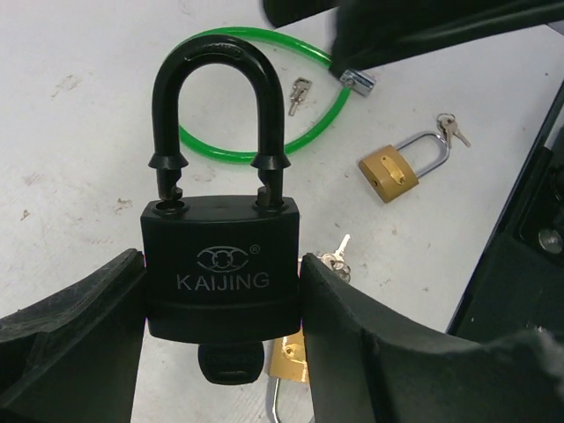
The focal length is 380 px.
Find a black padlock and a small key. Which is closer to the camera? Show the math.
Black padlock: pixel (220, 238), depth ≈ 12.3 cm
Small key: pixel (301, 85), depth ≈ 46.5 cm
Depths: 12.3 < 46.5
Answer: black padlock
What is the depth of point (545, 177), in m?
0.46
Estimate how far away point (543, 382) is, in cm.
3.1
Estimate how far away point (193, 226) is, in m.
0.12
